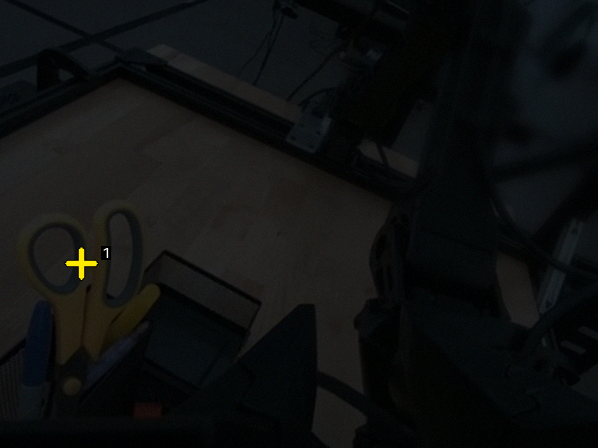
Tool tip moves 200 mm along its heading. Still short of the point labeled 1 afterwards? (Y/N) N
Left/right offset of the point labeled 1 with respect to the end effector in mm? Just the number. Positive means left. 146
